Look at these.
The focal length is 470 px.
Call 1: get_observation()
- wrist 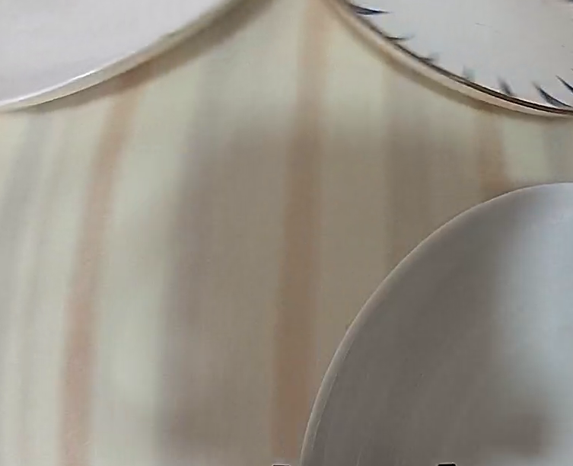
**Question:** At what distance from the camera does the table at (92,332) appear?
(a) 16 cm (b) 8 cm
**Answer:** (a)

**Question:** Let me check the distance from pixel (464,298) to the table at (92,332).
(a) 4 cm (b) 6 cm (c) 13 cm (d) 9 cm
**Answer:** (c)

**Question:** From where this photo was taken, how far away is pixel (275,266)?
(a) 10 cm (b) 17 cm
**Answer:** (b)

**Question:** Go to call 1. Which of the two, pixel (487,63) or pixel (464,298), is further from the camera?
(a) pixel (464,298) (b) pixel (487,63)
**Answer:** (b)

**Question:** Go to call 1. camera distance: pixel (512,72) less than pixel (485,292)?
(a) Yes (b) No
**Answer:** (b)

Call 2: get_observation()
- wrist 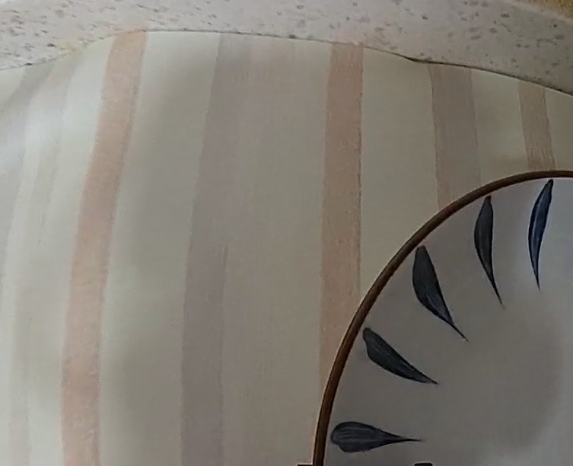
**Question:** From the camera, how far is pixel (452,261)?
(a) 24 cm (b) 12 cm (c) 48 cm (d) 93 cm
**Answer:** (b)

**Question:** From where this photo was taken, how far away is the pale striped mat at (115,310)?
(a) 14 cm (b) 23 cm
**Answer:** (a)

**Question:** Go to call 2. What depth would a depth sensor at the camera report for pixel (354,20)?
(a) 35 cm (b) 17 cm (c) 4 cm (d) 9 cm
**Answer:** (b)

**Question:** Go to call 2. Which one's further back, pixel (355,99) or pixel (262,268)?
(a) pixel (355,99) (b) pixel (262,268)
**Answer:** (a)

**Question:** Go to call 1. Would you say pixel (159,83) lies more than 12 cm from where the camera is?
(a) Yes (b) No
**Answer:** (a)

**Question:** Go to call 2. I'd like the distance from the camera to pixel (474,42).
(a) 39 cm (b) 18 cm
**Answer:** (b)

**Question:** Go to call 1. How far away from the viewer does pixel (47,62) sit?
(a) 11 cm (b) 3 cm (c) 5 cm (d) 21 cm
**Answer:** (d)

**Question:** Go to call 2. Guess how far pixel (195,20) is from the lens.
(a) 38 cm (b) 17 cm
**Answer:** (b)

